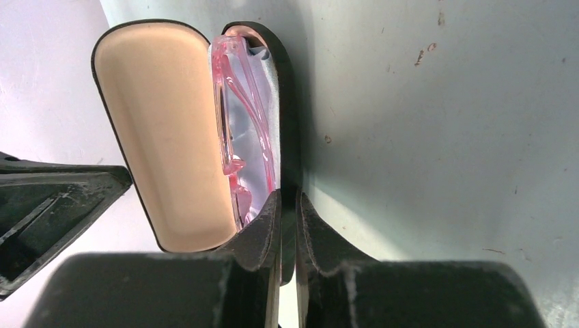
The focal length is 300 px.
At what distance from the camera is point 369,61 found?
9.9 cm

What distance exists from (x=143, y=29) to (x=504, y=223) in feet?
0.56

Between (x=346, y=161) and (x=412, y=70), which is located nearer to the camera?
(x=412, y=70)

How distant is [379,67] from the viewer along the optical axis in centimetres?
9.7

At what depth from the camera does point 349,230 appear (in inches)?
5.71

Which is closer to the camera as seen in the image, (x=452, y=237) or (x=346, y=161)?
(x=452, y=237)

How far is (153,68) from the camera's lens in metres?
0.15

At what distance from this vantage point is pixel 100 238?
2.271 ft

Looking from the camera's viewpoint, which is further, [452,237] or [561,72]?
[452,237]

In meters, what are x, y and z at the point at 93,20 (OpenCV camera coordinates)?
(-0.387, -0.280, 0.568)

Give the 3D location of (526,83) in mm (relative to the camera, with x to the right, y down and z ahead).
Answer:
(53, -18, 66)

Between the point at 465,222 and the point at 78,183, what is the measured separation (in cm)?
19.7

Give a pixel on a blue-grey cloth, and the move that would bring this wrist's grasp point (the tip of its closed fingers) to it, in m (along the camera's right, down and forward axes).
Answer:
[246,143], offset (-0.022, -0.028, 0.004)

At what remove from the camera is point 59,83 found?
0.56 meters

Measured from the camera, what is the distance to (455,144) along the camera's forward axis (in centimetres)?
8.5

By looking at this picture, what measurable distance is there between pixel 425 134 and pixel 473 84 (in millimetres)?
21

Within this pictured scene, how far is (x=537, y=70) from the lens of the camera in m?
0.06

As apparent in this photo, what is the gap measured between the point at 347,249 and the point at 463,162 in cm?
4.3
